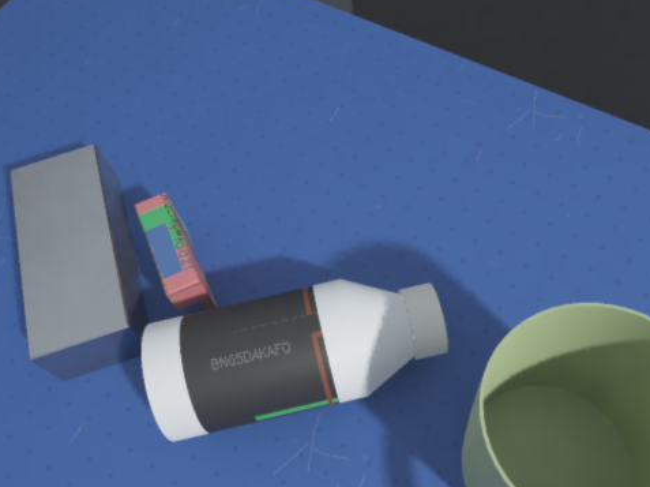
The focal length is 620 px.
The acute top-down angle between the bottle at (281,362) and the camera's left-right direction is 12 degrees.
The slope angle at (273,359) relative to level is 24 degrees.
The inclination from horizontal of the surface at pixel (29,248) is 0 degrees.
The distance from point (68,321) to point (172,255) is 5 cm.
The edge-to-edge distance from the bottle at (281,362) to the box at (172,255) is 1 cm.
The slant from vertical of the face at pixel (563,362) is 2 degrees.
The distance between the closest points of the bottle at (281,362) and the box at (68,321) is 1 cm.
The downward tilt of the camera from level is 59 degrees.
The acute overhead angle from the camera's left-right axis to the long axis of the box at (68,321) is 72 degrees.
